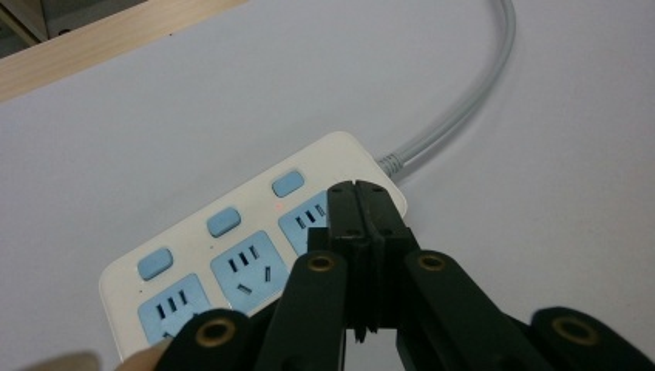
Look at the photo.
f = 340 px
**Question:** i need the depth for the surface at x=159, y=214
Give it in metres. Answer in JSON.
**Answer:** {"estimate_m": 0.23}

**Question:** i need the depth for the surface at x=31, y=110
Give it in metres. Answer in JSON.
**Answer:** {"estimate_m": 0.28}

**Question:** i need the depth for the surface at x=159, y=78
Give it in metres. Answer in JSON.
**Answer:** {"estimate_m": 0.28}

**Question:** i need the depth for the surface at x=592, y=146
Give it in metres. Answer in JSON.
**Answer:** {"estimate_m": 0.23}

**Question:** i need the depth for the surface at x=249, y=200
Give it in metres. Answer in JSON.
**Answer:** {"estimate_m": 0.19}

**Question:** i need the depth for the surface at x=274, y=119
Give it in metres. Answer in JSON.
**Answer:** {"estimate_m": 0.26}

